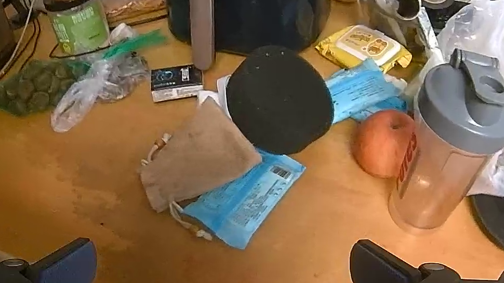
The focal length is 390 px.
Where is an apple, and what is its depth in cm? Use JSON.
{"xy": [383, 144], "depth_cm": 38.9}
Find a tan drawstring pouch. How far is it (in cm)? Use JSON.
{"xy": [196, 149], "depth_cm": 42.7}
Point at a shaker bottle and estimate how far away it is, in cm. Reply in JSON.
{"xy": [453, 146], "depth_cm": 26.4}
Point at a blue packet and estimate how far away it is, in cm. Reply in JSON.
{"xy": [246, 198], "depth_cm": 40.1}
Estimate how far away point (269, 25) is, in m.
0.525
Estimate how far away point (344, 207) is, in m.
0.400
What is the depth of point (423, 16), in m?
0.440
